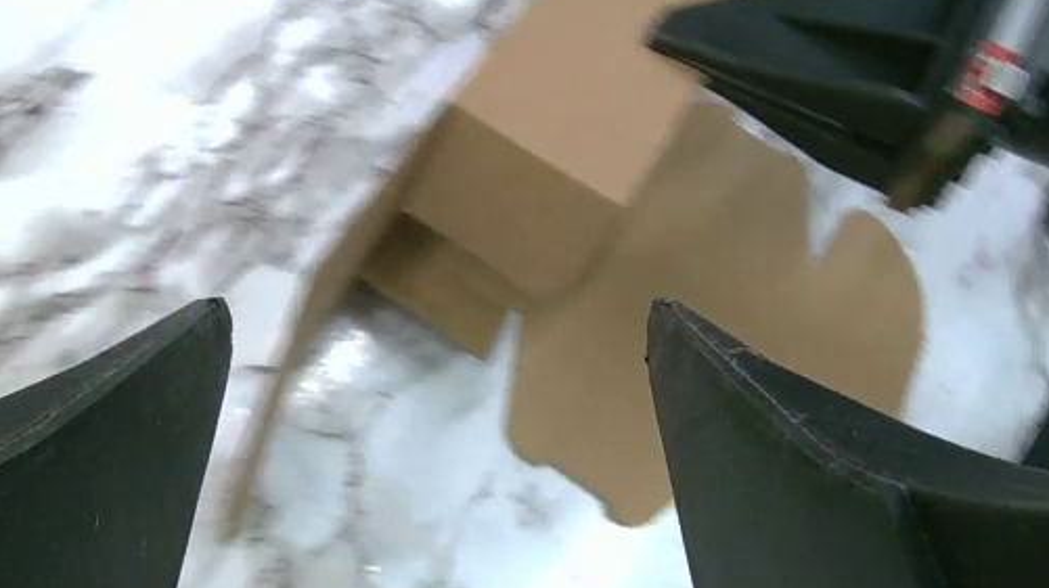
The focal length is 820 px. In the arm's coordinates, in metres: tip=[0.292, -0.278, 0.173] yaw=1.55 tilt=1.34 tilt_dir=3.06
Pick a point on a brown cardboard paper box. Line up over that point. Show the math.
Brown cardboard paper box: at (578, 195)
Going straight down, the gripper lands at: (348, 463)
Offset right in the picture ≈ 0.050 m
Offset up in the picture ≈ 0.057 m
Picture right, in the arm's axes = (cos(yaw), sin(yaw)) = (cos(1.55), sin(1.55)) = (0.021, 1.000)
Picture up, in the arm's axes = (-sin(yaw), cos(yaw)) = (-1.000, 0.021)
Move = offset right * picture right + offset up * picture up = 0.050 * (0.021, 1.000) + 0.057 * (-1.000, 0.021) = (-0.056, 0.051) m
Goal = tip + move = (0.292, -0.278) + (-0.056, 0.051) = (0.236, -0.227) m
Distance to move = sqrt((-0.056)^2 + 0.051^2) = 0.076 m
Already lined up (within 0.02 m)? 0.076 >= 0.02, so no
